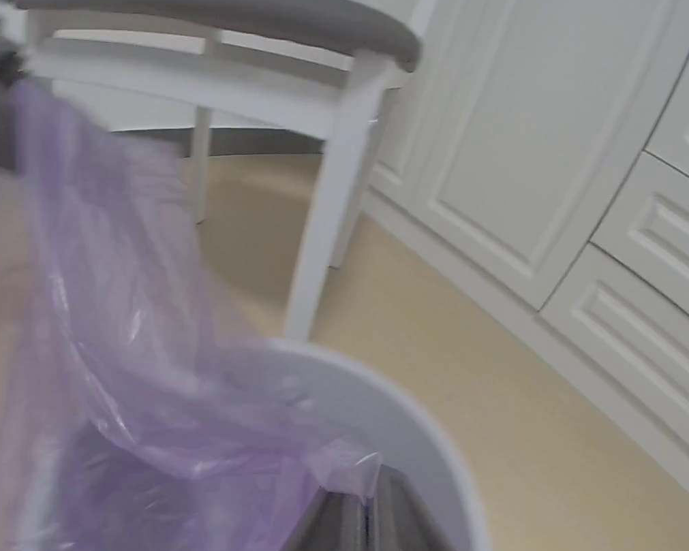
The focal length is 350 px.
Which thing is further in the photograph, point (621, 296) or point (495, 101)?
point (495, 101)

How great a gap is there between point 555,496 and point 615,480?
16.1cm

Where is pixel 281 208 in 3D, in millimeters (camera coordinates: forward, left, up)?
(914, 166, 177)

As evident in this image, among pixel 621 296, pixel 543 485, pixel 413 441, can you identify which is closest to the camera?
pixel 413 441

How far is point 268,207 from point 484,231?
53.4cm

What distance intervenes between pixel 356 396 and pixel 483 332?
555 millimetres

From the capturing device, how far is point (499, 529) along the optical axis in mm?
368

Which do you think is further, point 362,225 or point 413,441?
point 362,225

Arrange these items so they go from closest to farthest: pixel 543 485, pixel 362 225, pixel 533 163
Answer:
pixel 543 485
pixel 533 163
pixel 362 225

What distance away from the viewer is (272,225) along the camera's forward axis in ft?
2.749

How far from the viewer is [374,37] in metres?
0.196

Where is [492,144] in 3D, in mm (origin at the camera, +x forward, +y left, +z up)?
(666, -301, 271)

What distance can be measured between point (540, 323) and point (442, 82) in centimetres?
57.0

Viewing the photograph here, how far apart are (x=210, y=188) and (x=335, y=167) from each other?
2.476 feet

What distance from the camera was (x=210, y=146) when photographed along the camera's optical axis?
1.073m

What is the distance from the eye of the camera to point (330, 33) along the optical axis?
0.195 metres

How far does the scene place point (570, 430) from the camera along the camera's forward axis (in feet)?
1.741

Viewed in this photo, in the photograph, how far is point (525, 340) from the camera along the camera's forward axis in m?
0.706

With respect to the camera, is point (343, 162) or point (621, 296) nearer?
point (343, 162)

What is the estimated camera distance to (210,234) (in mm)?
739

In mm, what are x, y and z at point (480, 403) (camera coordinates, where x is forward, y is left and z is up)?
(544, -227, -214)

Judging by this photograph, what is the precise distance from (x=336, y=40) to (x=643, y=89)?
56.2 cm

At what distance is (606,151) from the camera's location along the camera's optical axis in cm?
49.6
